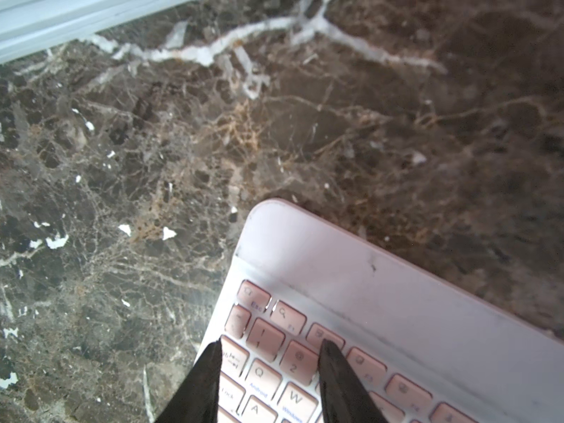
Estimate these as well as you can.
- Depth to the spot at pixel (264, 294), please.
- 10.0 cm
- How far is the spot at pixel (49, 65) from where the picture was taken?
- 12.3 cm
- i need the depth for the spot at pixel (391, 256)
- 8.8 cm
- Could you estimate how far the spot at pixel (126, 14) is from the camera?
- 10.3 cm
